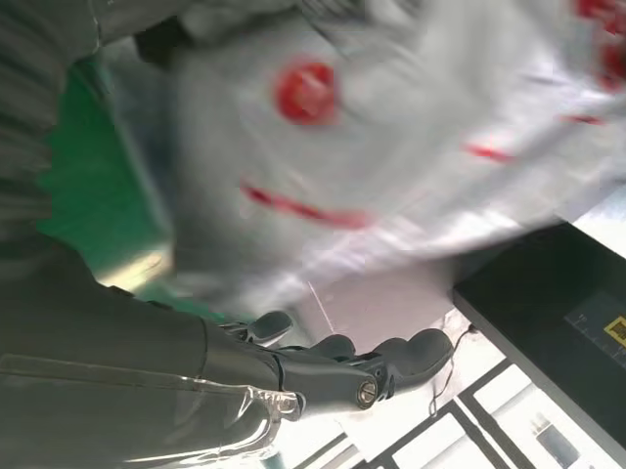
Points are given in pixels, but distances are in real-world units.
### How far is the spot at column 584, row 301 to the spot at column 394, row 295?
178 mm

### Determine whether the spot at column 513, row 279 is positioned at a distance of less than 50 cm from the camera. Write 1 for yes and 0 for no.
1

